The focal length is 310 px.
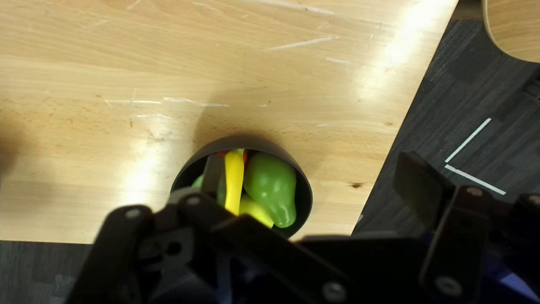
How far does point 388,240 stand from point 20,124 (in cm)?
43.5

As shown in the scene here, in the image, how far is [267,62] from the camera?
13.26 inches

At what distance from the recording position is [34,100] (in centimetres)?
35.0

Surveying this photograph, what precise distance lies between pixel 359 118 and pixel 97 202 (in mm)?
382

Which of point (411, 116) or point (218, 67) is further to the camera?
point (411, 116)

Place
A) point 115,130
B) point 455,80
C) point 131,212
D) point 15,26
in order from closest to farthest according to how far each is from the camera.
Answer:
point 131,212, point 15,26, point 115,130, point 455,80

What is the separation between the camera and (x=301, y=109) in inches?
14.65

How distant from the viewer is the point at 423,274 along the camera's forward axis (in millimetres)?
72

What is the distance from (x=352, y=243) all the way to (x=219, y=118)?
0.997 ft

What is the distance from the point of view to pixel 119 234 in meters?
0.09

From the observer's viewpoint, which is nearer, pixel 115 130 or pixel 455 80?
pixel 115 130

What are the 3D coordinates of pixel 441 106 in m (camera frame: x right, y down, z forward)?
(0.727, -0.201, 1.324)

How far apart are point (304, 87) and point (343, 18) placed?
0.269 feet

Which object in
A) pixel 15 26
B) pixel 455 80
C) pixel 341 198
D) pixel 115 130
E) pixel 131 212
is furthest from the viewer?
pixel 455 80

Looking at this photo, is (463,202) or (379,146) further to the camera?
(379,146)

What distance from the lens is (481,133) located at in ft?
4.61

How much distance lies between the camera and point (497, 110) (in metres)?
1.34

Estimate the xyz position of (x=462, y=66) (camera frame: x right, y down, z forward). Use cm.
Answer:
(74.9, -34.4, 121.6)

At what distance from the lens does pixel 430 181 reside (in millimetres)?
133

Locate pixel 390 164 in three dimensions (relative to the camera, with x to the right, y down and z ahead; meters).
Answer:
(0.580, 0.055, 1.507)

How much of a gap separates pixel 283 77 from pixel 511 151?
1.58m

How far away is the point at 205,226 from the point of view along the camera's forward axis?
100mm

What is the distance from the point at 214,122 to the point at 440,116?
4.166 ft
